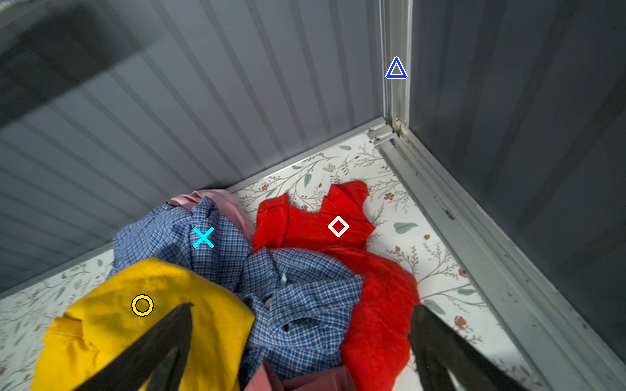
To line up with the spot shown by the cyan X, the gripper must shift left.
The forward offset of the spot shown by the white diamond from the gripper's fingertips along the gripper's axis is 21.9 cm.
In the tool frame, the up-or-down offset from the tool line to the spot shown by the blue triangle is 9.5 cm up.
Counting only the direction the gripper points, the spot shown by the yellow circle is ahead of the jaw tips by 8.1 cm.
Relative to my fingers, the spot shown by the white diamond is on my right.
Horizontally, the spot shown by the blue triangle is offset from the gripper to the right.
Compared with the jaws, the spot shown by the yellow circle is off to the left.
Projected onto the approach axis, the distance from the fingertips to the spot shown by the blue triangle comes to 38.2 cm.
